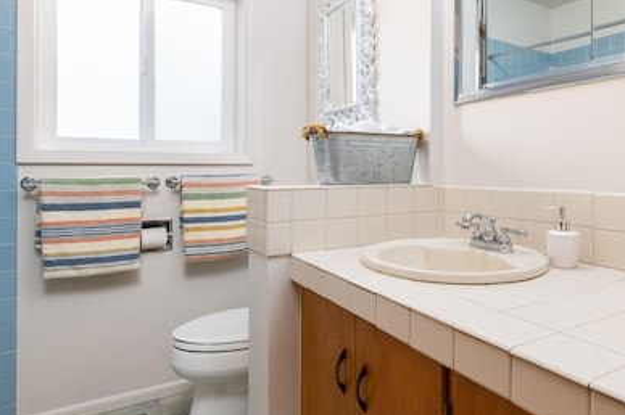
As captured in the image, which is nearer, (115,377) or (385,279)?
(385,279)

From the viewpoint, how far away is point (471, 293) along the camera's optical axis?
0.81 meters

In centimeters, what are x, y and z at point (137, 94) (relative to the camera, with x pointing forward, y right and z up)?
(231, -85, 58)

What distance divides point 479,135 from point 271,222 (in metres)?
0.73

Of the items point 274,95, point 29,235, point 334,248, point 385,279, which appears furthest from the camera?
point 274,95

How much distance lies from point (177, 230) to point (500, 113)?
160 cm

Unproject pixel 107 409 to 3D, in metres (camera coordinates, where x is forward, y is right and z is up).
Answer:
(2.13, -0.88, -0.89)

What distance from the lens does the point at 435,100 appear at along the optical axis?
57.9 inches

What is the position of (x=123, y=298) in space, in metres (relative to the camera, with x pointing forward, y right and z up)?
(2.15, -0.83, -0.41)

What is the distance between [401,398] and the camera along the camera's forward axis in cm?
81

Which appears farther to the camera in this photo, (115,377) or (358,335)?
(115,377)

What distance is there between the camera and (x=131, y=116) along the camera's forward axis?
2304 mm

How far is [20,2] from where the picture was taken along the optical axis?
1.93 metres

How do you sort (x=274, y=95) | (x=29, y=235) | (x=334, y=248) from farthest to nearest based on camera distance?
(x=274, y=95) > (x=29, y=235) > (x=334, y=248)

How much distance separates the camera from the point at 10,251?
78.0 inches

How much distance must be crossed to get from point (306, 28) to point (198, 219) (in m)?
1.20

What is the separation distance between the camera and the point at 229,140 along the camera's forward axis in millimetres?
2454

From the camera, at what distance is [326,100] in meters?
2.16

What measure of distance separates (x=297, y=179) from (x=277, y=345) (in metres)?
1.33

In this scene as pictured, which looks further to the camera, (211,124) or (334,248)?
(211,124)

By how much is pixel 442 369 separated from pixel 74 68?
219 cm

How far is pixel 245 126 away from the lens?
2343 millimetres

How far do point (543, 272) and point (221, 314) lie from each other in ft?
4.70
